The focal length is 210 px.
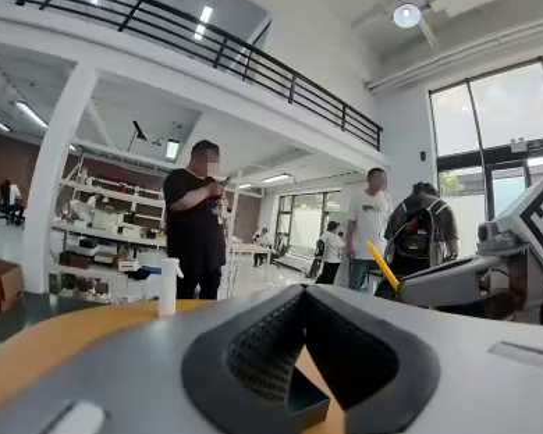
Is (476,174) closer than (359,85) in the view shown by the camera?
Yes

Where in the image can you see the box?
[309, 395]

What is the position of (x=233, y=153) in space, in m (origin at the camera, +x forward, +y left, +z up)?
(4.160, 0.801, 1.270)

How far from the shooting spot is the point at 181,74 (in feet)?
6.566

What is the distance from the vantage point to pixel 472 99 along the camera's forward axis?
257.8cm

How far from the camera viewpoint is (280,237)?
6563 mm

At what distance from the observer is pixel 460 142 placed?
2.896 meters

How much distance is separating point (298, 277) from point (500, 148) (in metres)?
5.313

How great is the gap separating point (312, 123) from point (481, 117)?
3375 mm

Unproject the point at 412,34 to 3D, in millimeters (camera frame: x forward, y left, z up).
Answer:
(2975, -3092, 4117)

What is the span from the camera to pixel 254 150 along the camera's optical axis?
3943 millimetres

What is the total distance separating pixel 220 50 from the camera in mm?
2281

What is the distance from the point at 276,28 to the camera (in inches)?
114.06

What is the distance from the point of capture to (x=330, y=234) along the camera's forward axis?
3896 millimetres

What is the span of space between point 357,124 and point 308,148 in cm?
182.5

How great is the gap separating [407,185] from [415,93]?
2.191 m

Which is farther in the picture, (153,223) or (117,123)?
(153,223)

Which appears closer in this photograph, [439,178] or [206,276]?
[206,276]
